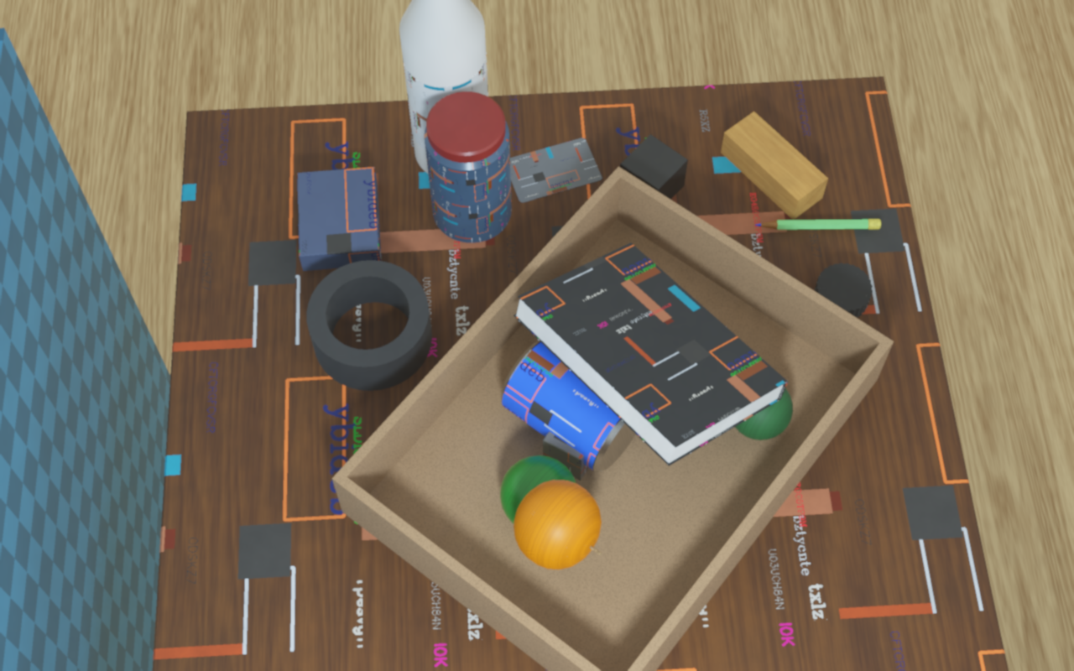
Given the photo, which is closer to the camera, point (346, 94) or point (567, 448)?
point (567, 448)

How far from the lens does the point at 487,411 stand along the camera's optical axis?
138.0 cm

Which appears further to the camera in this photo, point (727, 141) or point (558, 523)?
point (727, 141)

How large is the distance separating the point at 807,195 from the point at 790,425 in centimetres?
23.4

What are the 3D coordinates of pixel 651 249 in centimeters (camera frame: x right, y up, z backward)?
(11.0, 8.3, -146.1)

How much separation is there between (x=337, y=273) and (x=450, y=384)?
152mm

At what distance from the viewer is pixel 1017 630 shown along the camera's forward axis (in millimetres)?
2081

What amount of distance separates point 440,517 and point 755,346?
1.093 ft

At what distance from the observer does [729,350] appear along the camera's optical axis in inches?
51.77

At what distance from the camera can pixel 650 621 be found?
1.286m

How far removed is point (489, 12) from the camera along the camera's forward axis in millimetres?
2598

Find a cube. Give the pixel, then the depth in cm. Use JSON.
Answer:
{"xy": [657, 166], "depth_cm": 145.5}

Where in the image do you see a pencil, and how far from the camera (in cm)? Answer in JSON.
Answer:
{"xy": [822, 224], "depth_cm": 146.6}

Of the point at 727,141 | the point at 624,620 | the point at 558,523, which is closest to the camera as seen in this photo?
the point at 558,523

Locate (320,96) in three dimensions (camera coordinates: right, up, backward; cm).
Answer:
(-35.8, 39.4, -251.4)

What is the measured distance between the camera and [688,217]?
1.393m

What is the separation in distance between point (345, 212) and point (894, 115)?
131.6 cm

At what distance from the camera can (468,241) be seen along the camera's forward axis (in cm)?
145.9

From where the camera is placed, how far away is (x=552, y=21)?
2.588 metres
